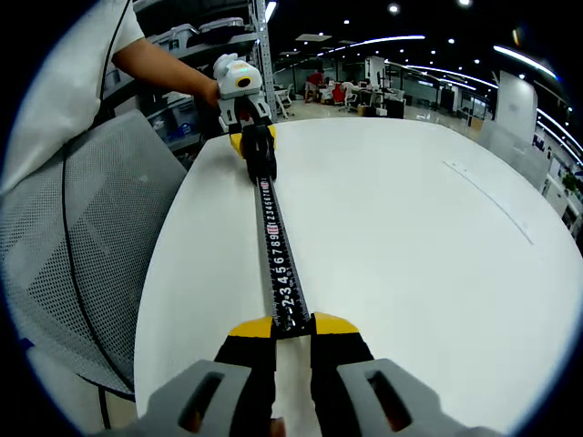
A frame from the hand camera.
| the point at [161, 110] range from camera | 93.3 cm |
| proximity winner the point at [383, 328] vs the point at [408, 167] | the point at [383, 328] |
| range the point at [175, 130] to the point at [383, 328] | 151.6 cm |
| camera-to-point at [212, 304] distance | 15.0 cm |
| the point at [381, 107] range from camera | 384.1 cm |
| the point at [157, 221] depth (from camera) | 26.5 cm |
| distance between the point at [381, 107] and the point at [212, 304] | 525.6 cm |
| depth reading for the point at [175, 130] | 106.4 cm |
